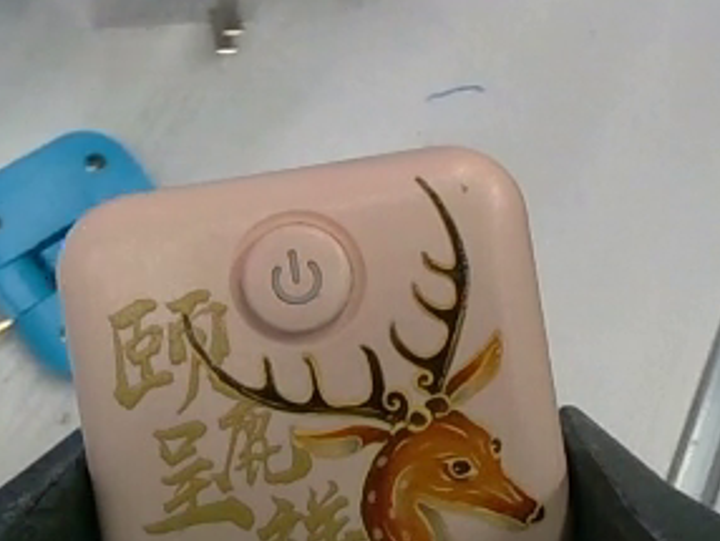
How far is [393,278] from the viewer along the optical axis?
109mm

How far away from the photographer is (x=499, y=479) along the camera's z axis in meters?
0.11

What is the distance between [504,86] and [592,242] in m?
0.07

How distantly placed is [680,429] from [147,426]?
284mm

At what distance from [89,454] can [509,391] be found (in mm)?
48

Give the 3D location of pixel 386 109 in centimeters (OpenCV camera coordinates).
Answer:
(1.0, -5.8, 35.3)

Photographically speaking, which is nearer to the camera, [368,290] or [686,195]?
[368,290]

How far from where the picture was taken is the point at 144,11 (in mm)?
323

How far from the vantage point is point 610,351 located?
1.159 ft

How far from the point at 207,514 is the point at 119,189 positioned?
208 millimetres

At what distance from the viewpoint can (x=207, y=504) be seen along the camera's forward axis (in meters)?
0.11

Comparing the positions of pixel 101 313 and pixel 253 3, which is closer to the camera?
pixel 101 313

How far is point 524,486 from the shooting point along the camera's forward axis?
0.372ft

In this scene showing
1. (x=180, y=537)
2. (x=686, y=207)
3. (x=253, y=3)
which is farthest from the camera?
(x=686, y=207)

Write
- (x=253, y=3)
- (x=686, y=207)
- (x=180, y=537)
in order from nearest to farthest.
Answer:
1. (x=180, y=537)
2. (x=253, y=3)
3. (x=686, y=207)

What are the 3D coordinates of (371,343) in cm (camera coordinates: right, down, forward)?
(0.1, 0.8, 11.0)

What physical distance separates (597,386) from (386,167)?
25.6cm

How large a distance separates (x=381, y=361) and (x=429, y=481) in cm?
1.5

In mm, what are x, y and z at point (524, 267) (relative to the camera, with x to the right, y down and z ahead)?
(19, 0, 112)

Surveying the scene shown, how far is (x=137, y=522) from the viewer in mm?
112

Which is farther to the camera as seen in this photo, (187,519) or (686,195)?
(686,195)

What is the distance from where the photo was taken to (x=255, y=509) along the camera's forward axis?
11.2 cm

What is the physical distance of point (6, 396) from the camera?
284mm
